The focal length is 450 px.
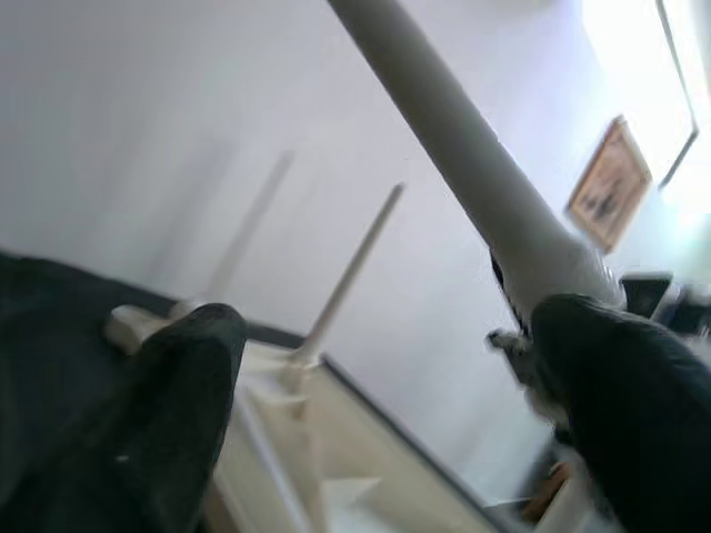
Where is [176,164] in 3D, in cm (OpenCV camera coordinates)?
(-31.9, -17.6, 77.3)

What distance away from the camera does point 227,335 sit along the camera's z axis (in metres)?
0.089

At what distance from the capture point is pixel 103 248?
0.756 metres

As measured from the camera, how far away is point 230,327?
0.093 metres

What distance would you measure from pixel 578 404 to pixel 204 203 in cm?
81.6

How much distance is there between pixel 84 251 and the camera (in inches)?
29.25

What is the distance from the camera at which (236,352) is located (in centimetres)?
9.3

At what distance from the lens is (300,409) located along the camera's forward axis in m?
0.570

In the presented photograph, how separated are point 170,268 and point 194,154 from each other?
0.209 meters

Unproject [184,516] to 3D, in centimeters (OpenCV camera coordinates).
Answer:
(-2.7, 3.8, 6.7)

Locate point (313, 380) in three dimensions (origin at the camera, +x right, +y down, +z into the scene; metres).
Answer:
(-0.075, 0.180, 0.715)

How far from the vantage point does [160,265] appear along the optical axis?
2.657ft

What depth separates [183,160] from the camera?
778 millimetres

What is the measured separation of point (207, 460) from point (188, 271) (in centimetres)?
81.9

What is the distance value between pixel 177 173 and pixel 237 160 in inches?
4.22

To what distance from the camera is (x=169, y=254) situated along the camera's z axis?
2.662 feet
